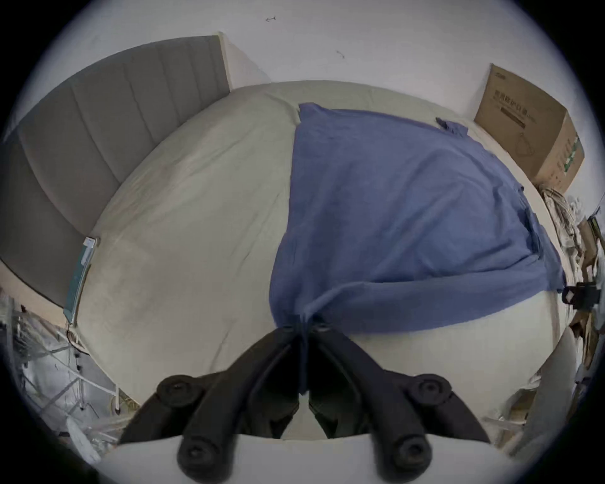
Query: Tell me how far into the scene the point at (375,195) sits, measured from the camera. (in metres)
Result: 0.188 metres.
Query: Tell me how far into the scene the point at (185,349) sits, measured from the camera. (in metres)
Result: 0.111 metres.
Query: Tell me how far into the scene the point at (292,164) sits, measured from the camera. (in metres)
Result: 0.225 metres.
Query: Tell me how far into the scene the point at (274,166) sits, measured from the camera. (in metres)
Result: 0.225 metres.
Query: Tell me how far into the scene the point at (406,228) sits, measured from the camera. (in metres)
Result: 0.163 metres.
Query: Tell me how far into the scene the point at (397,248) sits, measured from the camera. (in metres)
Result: 0.152 metres.
